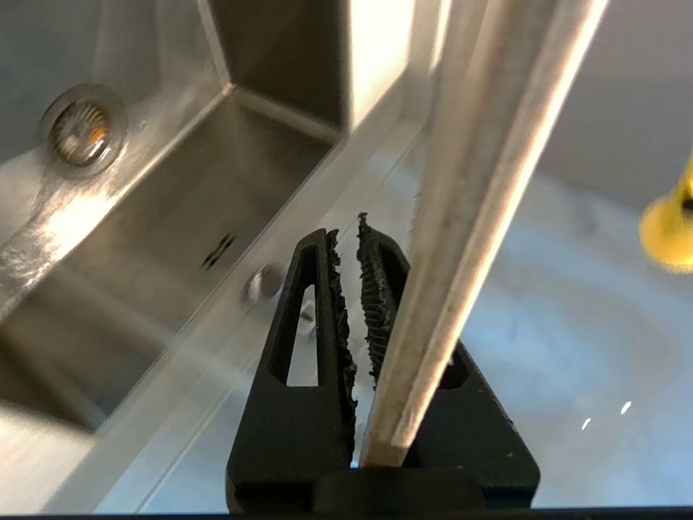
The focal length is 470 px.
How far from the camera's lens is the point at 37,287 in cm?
55.1

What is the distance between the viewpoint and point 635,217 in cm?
73.1

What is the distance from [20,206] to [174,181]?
0.641ft

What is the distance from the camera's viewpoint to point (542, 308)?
0.661 m

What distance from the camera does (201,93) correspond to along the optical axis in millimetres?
666

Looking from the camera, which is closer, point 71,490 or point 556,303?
point 71,490

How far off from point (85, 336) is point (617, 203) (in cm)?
77.0

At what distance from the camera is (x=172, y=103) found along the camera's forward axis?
0.628m

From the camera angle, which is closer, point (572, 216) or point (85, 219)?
point (85, 219)

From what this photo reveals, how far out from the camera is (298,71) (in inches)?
24.38

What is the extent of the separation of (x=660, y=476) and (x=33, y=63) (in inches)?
32.26

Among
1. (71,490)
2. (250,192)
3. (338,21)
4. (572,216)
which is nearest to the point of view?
(71,490)

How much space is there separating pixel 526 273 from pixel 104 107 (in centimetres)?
60.6

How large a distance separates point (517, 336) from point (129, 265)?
51.9cm

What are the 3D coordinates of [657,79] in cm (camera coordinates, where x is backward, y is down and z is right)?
(-57.5, -21.2, 36.3)

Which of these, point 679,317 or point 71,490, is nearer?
point 71,490

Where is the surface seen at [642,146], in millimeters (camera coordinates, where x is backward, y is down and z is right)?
(-644, -149, 389)

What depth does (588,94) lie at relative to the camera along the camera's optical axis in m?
0.633

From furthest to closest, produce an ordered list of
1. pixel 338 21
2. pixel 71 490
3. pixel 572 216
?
pixel 572 216
pixel 338 21
pixel 71 490

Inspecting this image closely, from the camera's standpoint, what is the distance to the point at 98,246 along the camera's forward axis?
58.1 cm

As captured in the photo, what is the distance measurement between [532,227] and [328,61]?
390 mm

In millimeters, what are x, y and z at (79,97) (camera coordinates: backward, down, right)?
(-504, -187, -308)

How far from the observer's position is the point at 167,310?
0.549 metres
